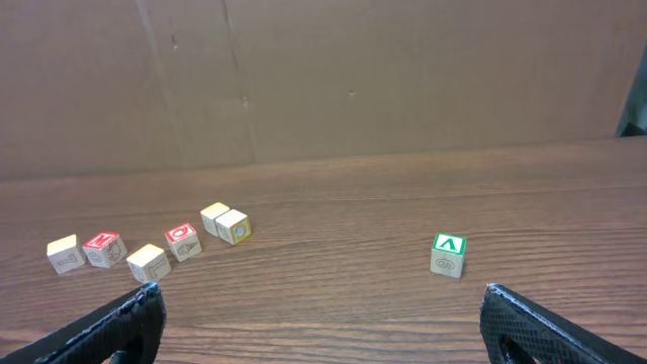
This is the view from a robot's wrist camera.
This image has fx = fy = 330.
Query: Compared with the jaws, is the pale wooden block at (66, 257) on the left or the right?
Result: left
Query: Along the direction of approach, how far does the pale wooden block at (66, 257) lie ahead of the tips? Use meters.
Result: 0.246 m
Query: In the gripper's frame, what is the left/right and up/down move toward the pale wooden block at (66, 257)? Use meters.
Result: left: 0.311 m, down: 0.177 m
